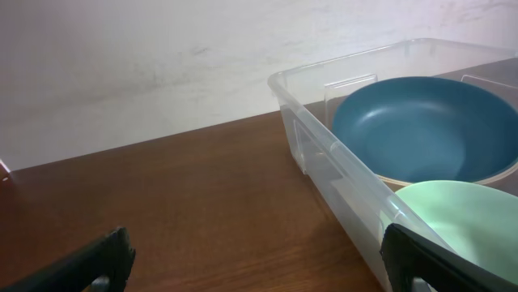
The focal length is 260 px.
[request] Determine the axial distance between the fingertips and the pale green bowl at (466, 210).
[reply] 114 mm more.
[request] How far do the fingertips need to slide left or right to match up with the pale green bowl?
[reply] From here, 186 mm right.
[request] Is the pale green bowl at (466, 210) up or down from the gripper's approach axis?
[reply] Shift down.
